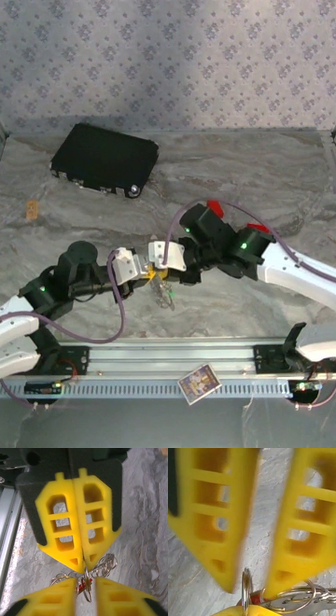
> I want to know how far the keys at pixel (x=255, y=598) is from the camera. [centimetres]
10.0cm
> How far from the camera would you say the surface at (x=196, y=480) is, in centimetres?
7.3cm
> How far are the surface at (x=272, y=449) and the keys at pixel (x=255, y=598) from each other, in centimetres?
42.2cm
